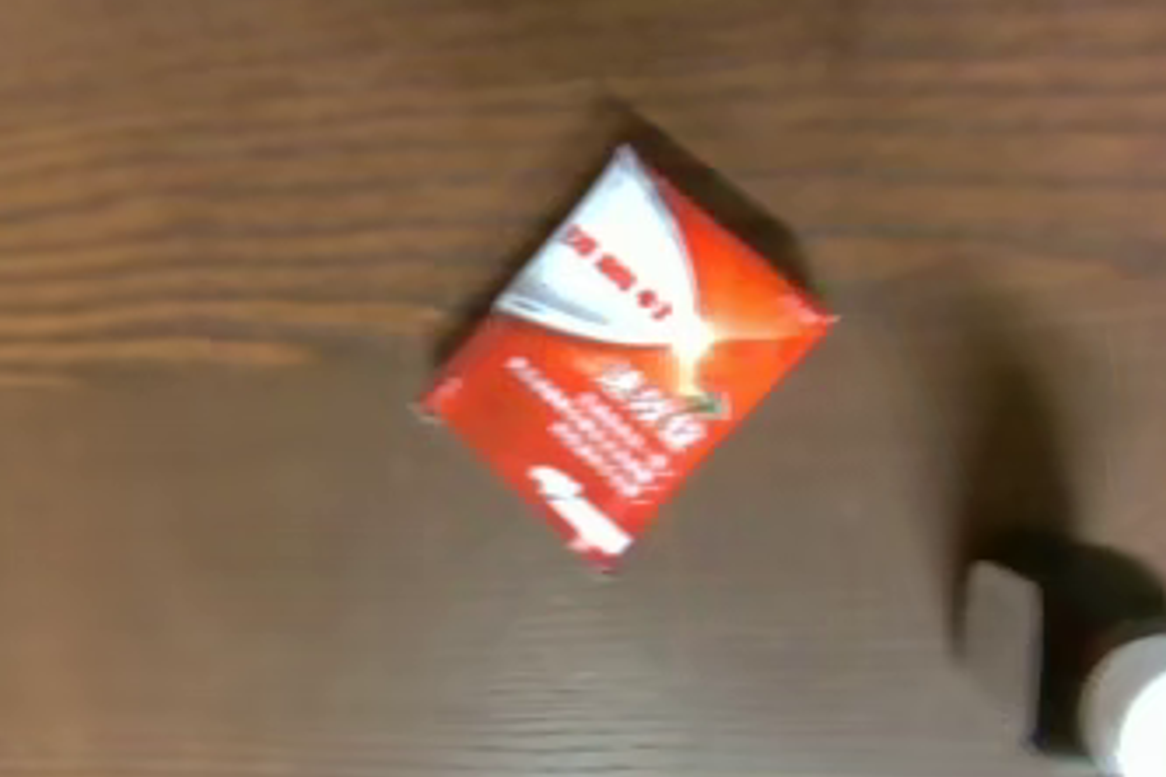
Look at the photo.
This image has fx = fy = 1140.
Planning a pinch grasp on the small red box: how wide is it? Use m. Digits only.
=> 0.084
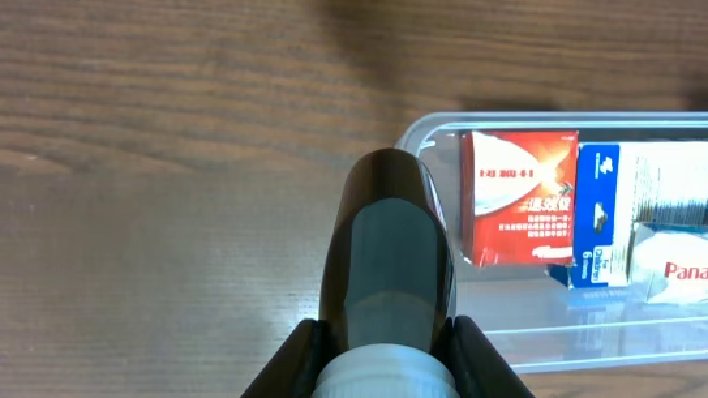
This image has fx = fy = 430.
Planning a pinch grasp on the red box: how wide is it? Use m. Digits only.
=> 0.068
